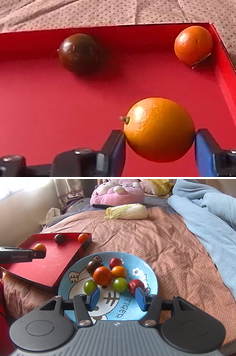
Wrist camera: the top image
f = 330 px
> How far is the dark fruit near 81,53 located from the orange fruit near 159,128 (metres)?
They're about 0.172 m apart.
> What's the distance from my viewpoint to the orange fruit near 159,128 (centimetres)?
Estimated at 14.4 cm.
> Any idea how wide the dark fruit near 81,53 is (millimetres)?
Maybe 41 mm.
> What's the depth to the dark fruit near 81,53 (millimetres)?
It's about 295 mm away.
